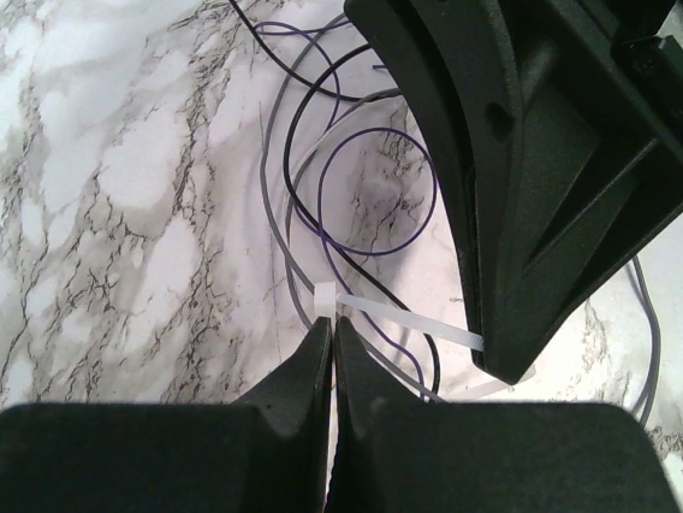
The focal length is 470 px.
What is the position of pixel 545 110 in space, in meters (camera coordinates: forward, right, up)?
(0.122, 0.053, 0.038)

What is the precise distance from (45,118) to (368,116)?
0.623 feet

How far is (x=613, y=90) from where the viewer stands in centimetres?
11.3

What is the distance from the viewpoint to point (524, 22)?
10.7 centimetres

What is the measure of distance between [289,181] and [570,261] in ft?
0.533

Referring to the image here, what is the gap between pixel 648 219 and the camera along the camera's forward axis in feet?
0.440

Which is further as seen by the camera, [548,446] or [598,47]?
[598,47]

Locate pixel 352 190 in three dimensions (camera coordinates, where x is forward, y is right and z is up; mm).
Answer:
(263, 6, 36)

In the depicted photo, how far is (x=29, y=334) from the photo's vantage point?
0.234 metres

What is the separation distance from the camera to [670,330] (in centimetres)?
23.9

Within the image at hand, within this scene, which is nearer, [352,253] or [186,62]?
[352,253]

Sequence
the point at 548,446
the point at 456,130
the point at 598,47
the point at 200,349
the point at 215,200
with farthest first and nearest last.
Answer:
the point at 215,200, the point at 200,349, the point at 456,130, the point at 598,47, the point at 548,446

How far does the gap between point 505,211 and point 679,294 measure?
18.6 centimetres

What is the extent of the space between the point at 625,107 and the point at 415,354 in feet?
0.488

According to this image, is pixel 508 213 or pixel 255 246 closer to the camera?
pixel 508 213

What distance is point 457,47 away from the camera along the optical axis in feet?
0.356

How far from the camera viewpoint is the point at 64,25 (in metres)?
0.298

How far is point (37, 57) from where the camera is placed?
0.290 m

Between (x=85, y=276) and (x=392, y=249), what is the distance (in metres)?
0.162

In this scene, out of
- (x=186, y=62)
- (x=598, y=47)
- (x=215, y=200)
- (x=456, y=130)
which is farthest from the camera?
(x=186, y=62)

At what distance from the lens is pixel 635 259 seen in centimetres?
25.0

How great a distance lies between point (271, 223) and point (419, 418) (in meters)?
0.228

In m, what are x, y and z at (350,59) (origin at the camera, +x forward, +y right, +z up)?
(0.291, 0.005, 0.121)
